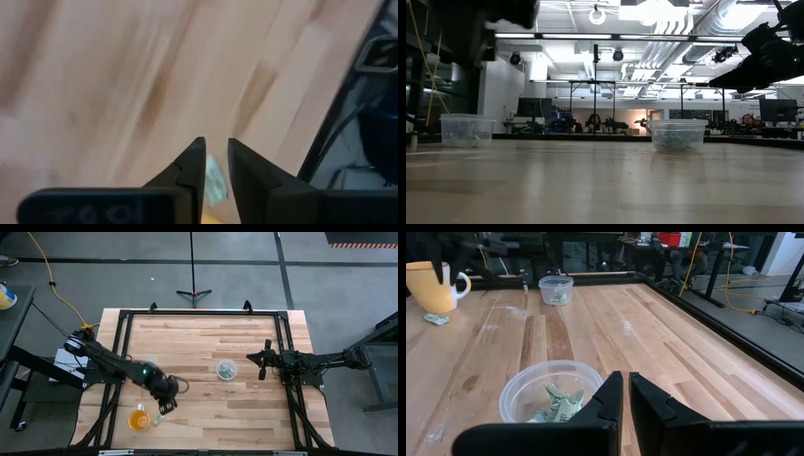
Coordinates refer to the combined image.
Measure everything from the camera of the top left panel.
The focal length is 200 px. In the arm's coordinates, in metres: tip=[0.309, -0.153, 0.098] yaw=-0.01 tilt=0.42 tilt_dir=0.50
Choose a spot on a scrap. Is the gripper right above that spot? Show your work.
Scrap: at (214, 181)
Spot straight below the gripper: (174, 118)
Gap right in the picture ≈ 0.044 m
Gap up in the picture ≈ -0.073 m
Picture right, in the arm's axes = (cos(yaw), sin(yaw)) = (cos(-0.01), sin(-0.01)) = (1.000, -0.010)
Picture up, in the arm's axes = (-sin(yaw), cos(yaw)) = (0.010, 1.000)
Move = gap right × picture right + gap up × picture up = 0.044 × (1.000, -0.010) + (-0.073) × (0.010, 1.000) = (0.043, -0.073) m
New position = tip + move = (0.309, -0.153) + (0.043, -0.073) = (0.352, -0.226) m
Length of the move = √(0.043² + (-0.073)²) = 0.085 m
Lined up (within 0.02 m)? 0.085 ≥ 0.02, so no
